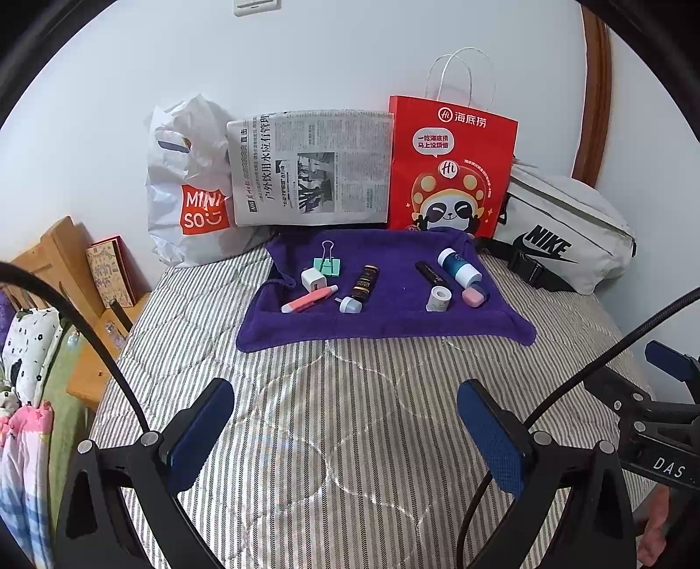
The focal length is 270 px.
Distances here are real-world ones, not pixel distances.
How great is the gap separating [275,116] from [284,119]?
16mm

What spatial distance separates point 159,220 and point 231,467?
16.12 inches

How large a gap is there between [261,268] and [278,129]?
23.7cm

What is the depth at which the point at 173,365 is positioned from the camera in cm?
29.4

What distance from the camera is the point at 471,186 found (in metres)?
0.409

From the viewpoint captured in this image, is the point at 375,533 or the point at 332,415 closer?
the point at 375,533

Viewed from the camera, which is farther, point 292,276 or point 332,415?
point 292,276

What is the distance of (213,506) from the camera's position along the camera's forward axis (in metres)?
0.178

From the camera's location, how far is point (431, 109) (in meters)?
0.326

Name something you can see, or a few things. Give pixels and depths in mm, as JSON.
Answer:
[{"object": "small blue-white cap", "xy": [350, 304], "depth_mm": 339}, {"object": "newspaper", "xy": [311, 166], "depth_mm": 393}, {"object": "green binder clip", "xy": [327, 264], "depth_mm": 410}, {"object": "dark tube", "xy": [365, 282], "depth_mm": 385}, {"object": "purple cloth", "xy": [385, 315], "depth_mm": 308}, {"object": "teal-white bottle", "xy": [458, 267], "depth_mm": 385}]

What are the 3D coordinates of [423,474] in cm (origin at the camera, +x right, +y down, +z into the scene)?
(7.3, 16.0, 20.8)

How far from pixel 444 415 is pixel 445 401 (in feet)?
0.054

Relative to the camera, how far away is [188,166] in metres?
0.281

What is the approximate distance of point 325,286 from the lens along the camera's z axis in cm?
38.1

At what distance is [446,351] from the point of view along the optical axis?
313 millimetres

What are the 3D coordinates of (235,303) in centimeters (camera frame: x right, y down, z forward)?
(-16.5, -0.1, 37.8)

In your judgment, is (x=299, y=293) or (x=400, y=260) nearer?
(x=299, y=293)

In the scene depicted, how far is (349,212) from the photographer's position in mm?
438
